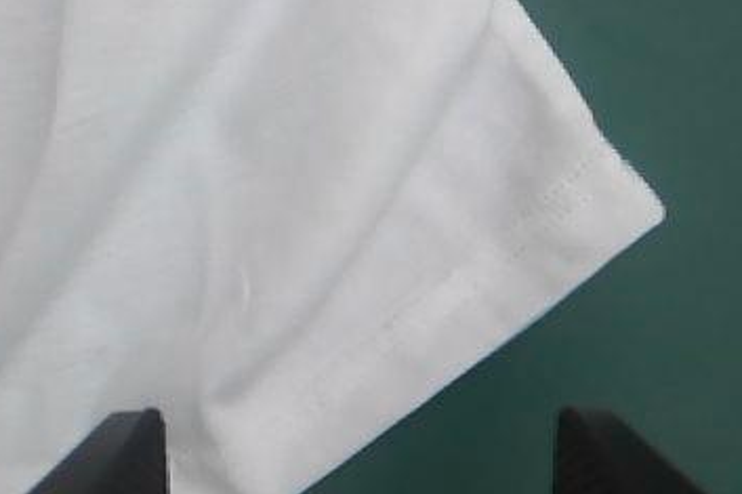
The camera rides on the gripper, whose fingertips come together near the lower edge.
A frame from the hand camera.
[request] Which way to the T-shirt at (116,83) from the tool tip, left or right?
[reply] For the T-shirt at (116,83), it's left.
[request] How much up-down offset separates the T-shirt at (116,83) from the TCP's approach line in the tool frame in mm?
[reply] Approximately 12 millimeters up.
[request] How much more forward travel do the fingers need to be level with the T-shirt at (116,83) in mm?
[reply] About 148 millimeters.
